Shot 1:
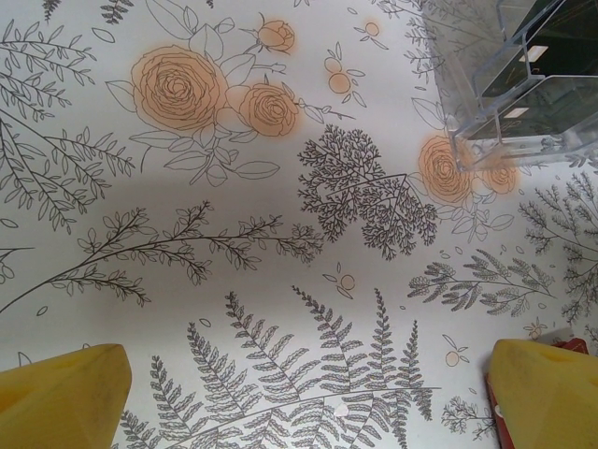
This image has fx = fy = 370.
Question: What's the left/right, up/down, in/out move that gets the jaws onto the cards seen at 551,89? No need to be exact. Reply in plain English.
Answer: 12 centimetres right, 5 centimetres up and 12 centimetres forward in the hand's frame.

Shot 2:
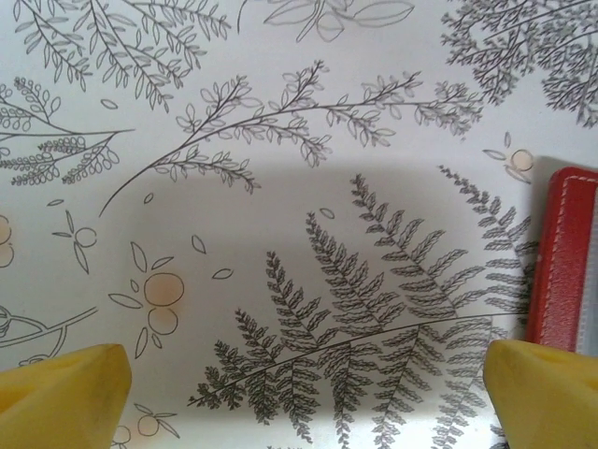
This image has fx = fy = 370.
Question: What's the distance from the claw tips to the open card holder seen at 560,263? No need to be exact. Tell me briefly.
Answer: Around 8 centimetres, I'd say.

